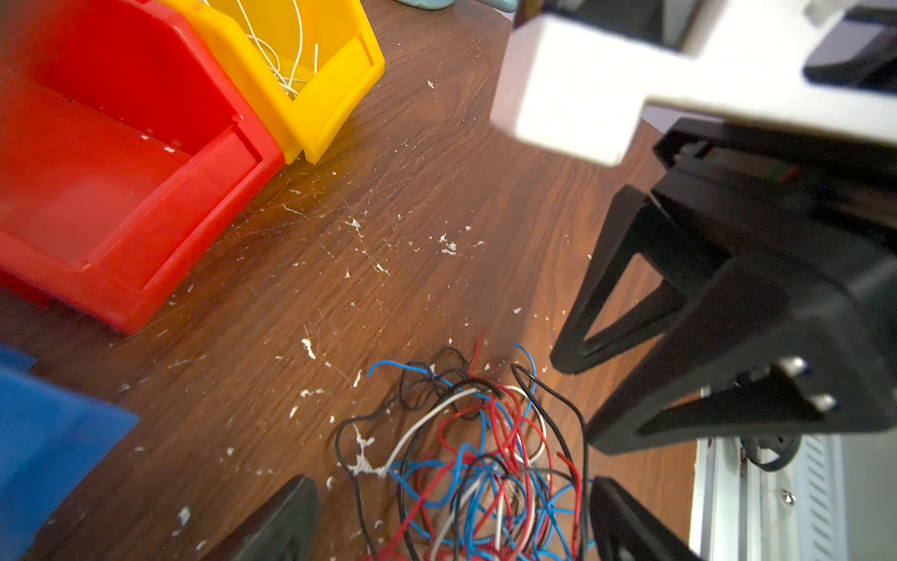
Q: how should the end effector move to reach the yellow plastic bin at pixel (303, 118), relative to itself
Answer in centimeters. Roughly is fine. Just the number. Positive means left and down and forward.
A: (+9, -10, +15)
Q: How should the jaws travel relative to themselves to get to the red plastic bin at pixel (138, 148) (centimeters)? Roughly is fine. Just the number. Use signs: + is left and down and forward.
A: (+19, -8, +15)
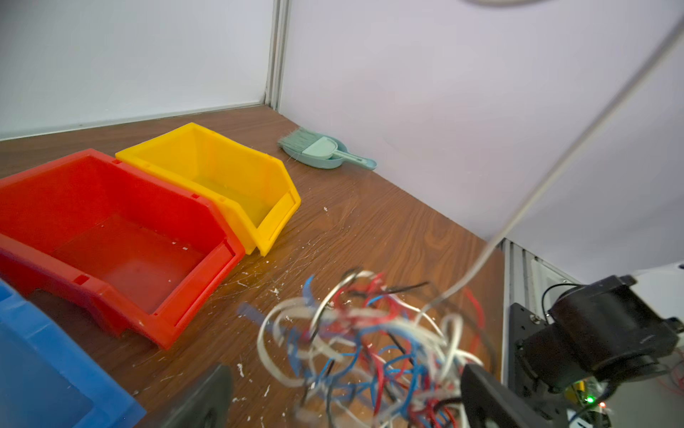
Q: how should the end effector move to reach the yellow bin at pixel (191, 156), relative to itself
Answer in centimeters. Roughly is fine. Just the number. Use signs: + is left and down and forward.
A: (+23, -2, +30)
